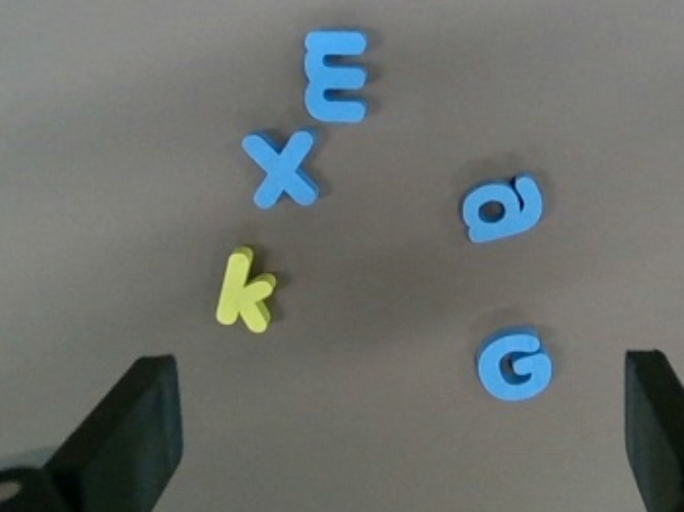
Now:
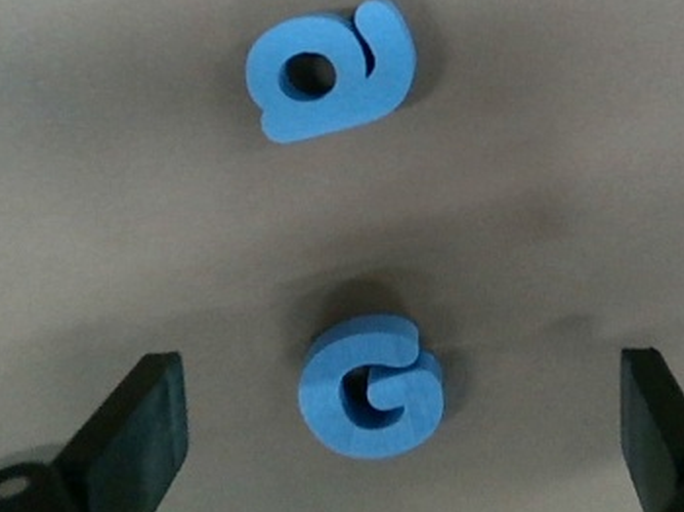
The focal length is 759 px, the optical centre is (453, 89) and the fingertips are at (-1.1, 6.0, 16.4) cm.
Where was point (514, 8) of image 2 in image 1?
[589, 175]
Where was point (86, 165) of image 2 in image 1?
[376, 254]
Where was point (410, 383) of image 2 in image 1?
[535, 360]
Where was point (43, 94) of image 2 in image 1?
[358, 220]
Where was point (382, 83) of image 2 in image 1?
[527, 214]
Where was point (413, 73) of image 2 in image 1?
[541, 209]
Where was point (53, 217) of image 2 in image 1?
[356, 279]
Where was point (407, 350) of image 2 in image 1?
[533, 343]
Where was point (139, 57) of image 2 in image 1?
[406, 200]
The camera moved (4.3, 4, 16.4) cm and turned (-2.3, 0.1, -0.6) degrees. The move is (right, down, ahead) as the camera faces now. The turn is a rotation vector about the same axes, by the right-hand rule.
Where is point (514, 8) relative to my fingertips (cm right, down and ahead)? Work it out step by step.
Same point in image 1: (589, 175)
Lens distortion: small
Without the rotation = (589, 175) rotated by (2.3, -0.1, 0.6) degrees = (586, 146)
Shift in y = 146 - 8 = 138 px
Pixels from centre = 146 - 89 = 57 px
Depth = (focal length * move down - pixels from centre * move ahead) / shift = (759 * 4 - 57 * 16.4) / 138 = (3036 - 934.8) / 138 = 2101.2 / 138 = 15.2 cm
Right of the camera = (x - centre x) * depth / focal length = (514 - 453) * 15.2 / 759 = 1.2 cm
Down from the camera = (y - centre y) * depth / focal length = (8 - 89) * 15.2 / 759 = -1.6 cm
Offset = (right, down, depth) - fingertips = (1.2, -1.6, 15.2) - (-1.1, 6.0, 16.4) = (2.3, -7.6, -1.2) cm
If I closed now, would that point be between the fingertips? no
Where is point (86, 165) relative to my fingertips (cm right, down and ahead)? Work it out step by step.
Same point in image 1: (376, 254)
Lens distortion: small
Without the rotation = (376, 254) rotated by (2.3, -0.1, 0.6) degrees = (374, 222)
Shift in x = 374 - 86 = 288 px
Pixels from centre = 374 - 453 = -79 px
Depth = (focal length * move right - pixels from centre * move ahead) / shift = (759 * 4.3 - (-79) * 16.4) / 288 = (3263.7 - (-1295.6)) / 288 = 4559.3 / 288 = 15.8 cm
Right of the camera = (x - centre x) * depth / focal length = (86 - 453) * 15.8 / 759 = -7.6 cm
Down from the camera = (y - centre y) * depth / focal length = (165 - 89) * 15.8 / 759 = 1.6 cm
Offset = (right, down, depth) - fingertips = (-7.6, 1.6, 15.8) - (-1.1, 6.0, 16.4) = (-6.5, -4.4, -0.6) cm
If I closed now, would that point be between the fingertips? no
